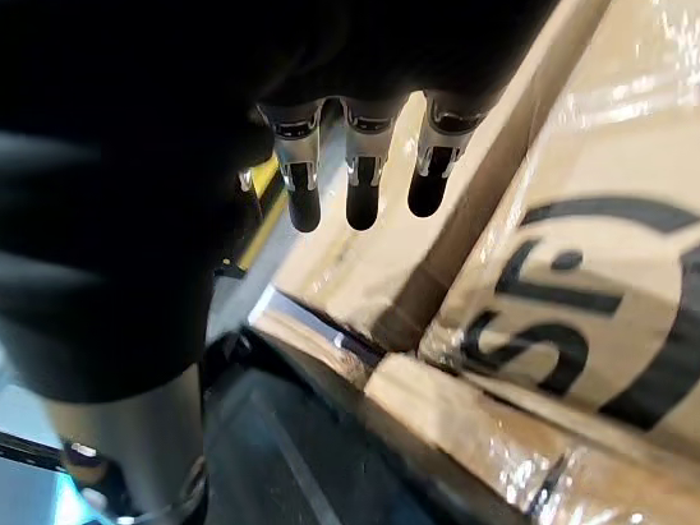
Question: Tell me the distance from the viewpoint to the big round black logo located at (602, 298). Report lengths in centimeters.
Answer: 12.9 centimeters.

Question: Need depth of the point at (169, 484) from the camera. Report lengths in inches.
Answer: 3.8 inches.

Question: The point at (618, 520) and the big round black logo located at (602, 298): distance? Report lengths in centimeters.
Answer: 6.7 centimeters.

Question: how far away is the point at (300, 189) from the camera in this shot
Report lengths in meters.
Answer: 0.140 meters.

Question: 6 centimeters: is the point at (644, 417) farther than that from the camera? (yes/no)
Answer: Yes.

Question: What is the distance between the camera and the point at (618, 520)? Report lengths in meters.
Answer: 0.086 meters.

